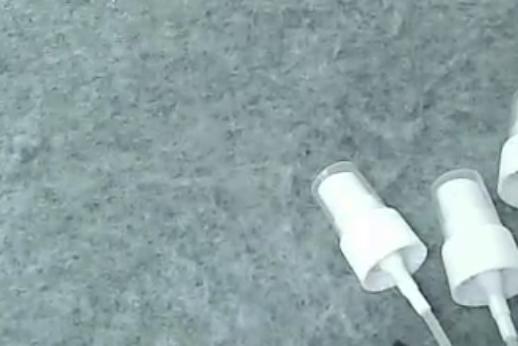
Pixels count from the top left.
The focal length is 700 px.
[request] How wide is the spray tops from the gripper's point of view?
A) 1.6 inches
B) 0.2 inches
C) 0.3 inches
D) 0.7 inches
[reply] D
